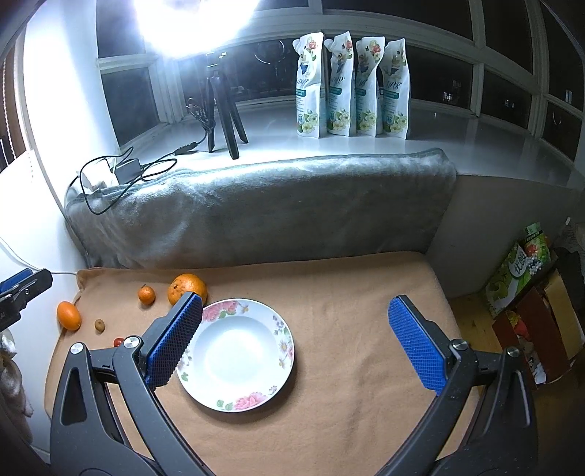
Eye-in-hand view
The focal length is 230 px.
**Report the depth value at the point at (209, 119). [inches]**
~14 in.

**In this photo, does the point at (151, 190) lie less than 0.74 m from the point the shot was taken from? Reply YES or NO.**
YES.

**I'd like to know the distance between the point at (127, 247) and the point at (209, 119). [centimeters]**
~30 cm.

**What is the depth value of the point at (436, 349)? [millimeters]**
~62 mm.

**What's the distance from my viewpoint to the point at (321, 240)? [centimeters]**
~38 cm.

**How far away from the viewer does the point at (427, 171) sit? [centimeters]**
~30 cm.

